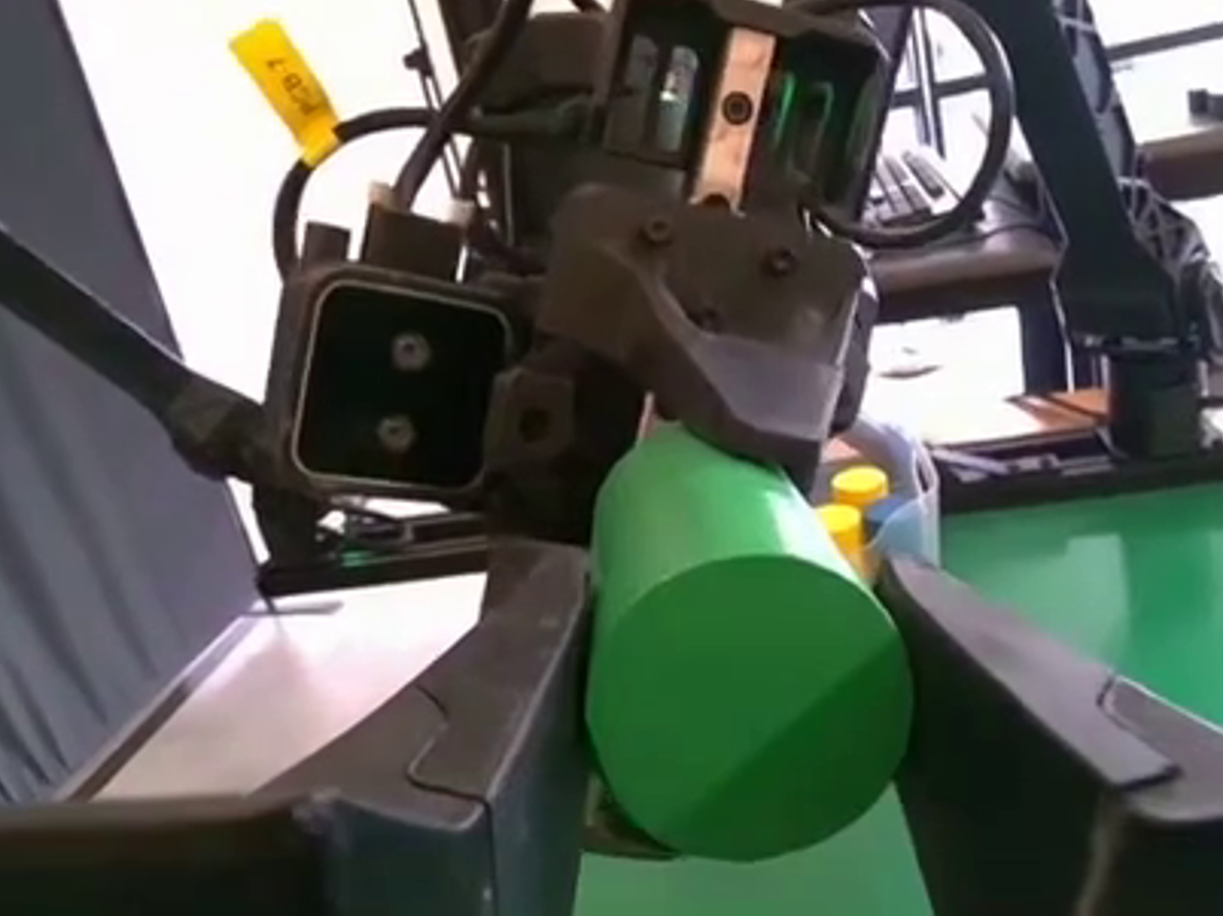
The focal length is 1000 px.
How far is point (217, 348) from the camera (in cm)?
268.1
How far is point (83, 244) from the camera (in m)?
2.266
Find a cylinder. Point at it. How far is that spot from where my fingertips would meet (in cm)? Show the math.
Where the fingertips would meet: pixel (750, 598), depth ≈ 10.9 cm
Cylinder: pixel (749, 671), depth ≈ 9.1 cm
Ahead = object depth − fingertip depth = 9.1 − 10.9 = -1.8 cm
Right of the fingertips ≈ -0.2 cm
Down from the fingertips ≈ 0.4 cm
Total distance = √(ahead² + right² + down²) = √((-1.8)² + (-0.2)² + 0.4²) = 1.9 cm
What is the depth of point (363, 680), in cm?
223.3
